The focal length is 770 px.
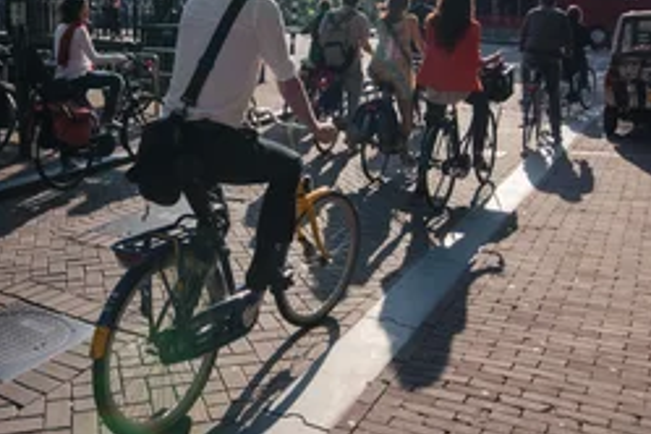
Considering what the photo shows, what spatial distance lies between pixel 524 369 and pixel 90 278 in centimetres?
276

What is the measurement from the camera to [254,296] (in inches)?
147

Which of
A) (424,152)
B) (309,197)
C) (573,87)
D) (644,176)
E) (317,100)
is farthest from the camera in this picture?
(573,87)

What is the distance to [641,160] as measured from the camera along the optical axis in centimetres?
959

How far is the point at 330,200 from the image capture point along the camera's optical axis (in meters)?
4.49

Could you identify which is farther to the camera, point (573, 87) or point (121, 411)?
point (573, 87)

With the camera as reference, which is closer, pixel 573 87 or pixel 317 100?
pixel 317 100

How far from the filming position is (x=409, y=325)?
4.49m

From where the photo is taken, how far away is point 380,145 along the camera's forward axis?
24.9ft

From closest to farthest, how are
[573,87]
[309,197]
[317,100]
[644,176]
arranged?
[309,197]
[644,176]
[317,100]
[573,87]

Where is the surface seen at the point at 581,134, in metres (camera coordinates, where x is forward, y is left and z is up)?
(11.59, -3.73, 1.26)

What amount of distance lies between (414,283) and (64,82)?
4114 mm

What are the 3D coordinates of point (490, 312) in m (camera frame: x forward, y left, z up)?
(4.74, -0.95, -0.54)

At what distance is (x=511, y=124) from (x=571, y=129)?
892mm

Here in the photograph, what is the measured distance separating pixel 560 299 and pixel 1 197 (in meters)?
4.90

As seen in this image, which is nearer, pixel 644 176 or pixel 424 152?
pixel 424 152

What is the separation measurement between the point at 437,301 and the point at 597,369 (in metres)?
1.09

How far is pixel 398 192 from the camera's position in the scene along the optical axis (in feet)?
25.0

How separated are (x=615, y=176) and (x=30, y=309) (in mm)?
6503

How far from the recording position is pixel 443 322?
457 cm

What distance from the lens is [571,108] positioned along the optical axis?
14.0 m

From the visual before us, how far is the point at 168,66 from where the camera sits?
13331 mm

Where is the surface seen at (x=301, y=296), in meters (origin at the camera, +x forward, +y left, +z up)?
(4.57, 0.15, -0.44)
